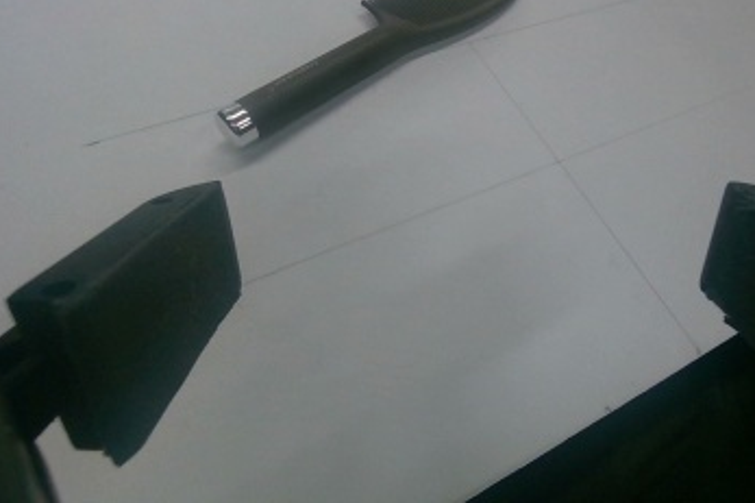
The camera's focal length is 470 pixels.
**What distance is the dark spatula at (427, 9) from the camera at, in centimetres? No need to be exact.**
27 cm

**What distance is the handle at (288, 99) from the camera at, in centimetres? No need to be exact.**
22 cm

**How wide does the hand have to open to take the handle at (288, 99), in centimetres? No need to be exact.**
2 cm

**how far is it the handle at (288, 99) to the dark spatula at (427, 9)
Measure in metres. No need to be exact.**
0.11 m

